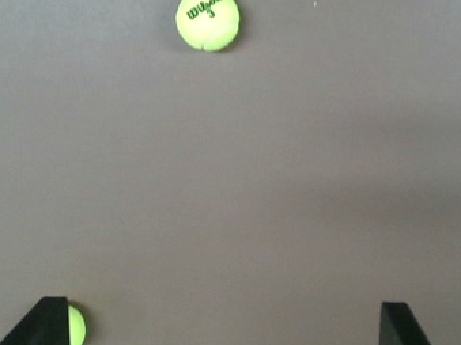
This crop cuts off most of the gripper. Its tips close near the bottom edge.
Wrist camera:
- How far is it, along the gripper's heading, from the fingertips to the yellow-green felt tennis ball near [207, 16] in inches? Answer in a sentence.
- The approach depth from the fingertips to the yellow-green felt tennis ball near [207, 16] is about 15.9 in.
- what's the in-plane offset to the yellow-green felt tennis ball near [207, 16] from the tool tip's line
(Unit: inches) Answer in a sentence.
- The sideways and vertical offset from the gripper's axis to the yellow-green felt tennis ball near [207, 16] is 1.7 in left and 5.8 in up.
